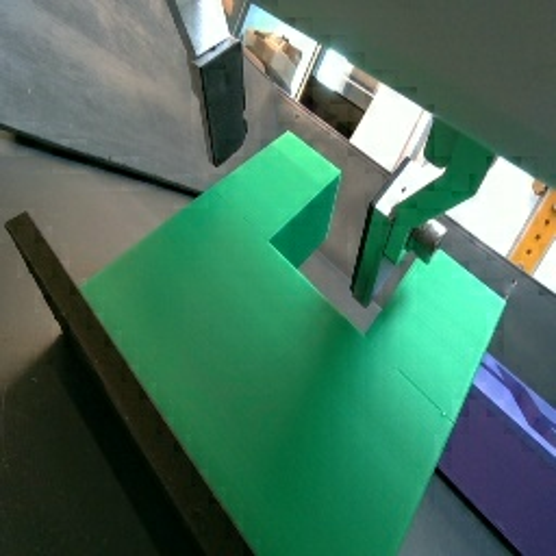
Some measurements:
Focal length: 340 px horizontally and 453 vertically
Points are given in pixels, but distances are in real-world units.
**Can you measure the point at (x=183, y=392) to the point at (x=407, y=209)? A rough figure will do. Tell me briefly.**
Roughly 7 centimeters in a straight line.

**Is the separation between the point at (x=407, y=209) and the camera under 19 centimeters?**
yep

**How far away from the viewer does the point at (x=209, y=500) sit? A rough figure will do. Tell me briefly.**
7 centimeters, roughly.

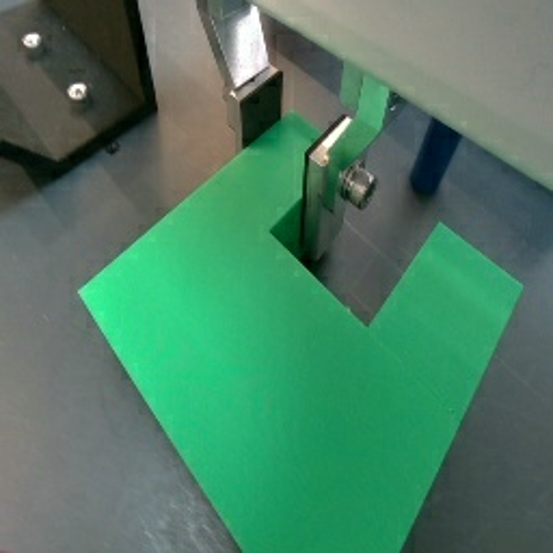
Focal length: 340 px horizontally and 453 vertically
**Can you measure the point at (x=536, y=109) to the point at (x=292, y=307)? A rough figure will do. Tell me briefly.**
Roughly 7 centimeters in a straight line.

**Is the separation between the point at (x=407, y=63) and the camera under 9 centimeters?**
yep

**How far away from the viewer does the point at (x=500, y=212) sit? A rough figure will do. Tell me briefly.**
17 centimeters, roughly.

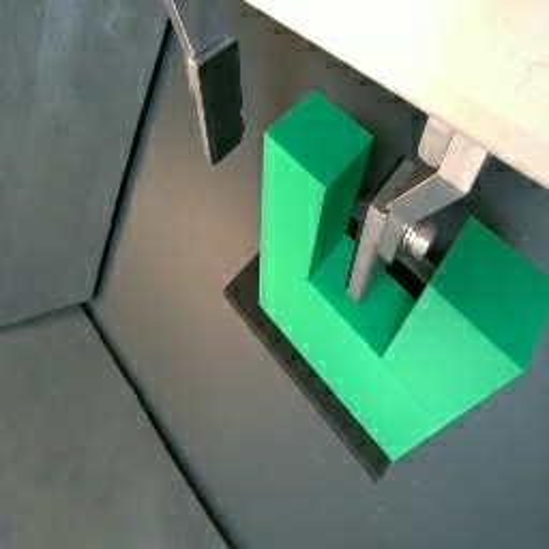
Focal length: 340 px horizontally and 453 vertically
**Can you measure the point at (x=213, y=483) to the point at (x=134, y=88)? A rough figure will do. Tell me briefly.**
Roughly 26 centimeters in a straight line.

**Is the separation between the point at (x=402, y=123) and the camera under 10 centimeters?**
nope

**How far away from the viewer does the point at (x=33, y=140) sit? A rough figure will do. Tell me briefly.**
28 centimeters, roughly.

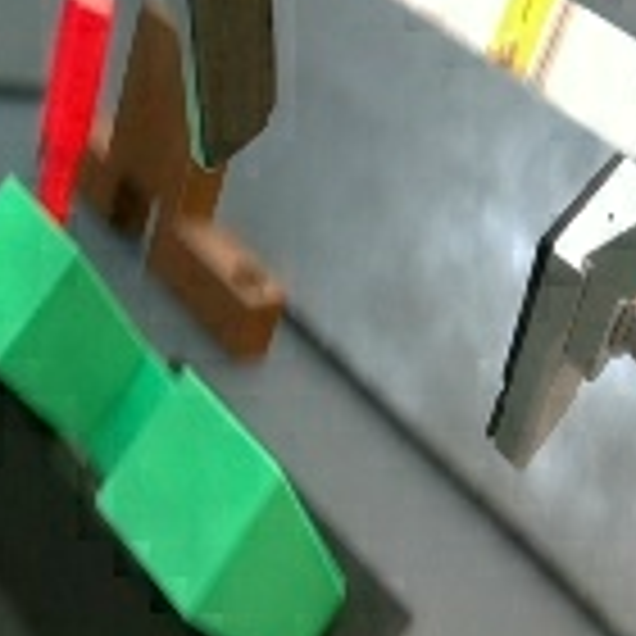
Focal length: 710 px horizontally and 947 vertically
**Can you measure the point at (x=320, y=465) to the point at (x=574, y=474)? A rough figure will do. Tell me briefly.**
Roughly 14 centimeters in a straight line.

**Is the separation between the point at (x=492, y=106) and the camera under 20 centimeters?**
nope

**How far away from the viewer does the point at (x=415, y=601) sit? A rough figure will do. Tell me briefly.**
30 centimeters, roughly.

